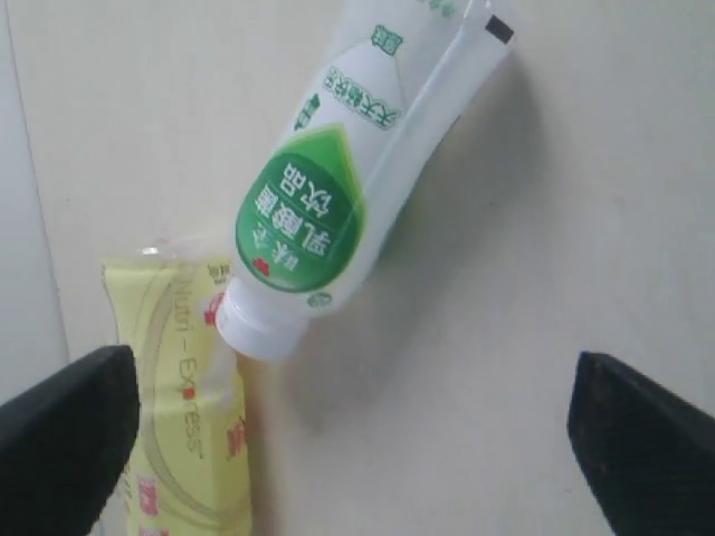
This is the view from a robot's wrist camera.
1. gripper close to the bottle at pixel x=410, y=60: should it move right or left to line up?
right
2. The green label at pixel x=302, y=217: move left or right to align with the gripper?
right
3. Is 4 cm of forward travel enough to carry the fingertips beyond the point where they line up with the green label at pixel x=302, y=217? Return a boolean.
false
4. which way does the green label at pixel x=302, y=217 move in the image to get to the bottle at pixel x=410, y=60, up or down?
up
